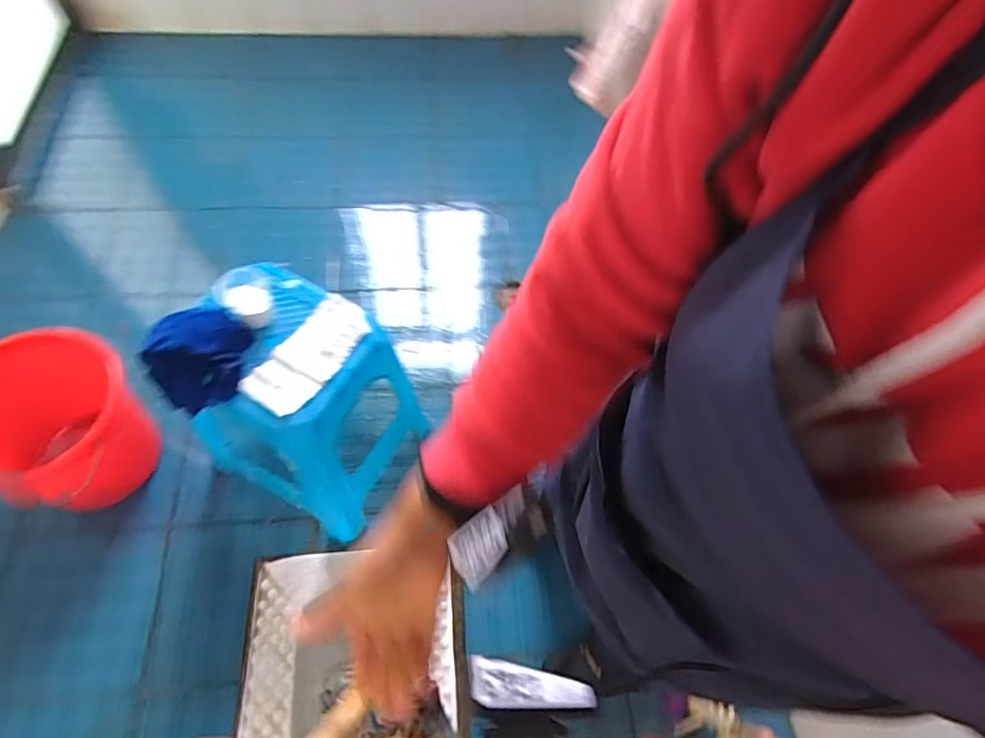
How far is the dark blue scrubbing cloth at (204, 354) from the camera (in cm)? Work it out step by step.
Edges: (143, 341), (254, 341)
Real span ≈ 17.1 cm
Span in the image = 254 - 143 = 111 px
Focal length ≈ 560 px
Distance = focal length * real span / span in the image = 560 * 17.1 / 111 = 86.3 cm
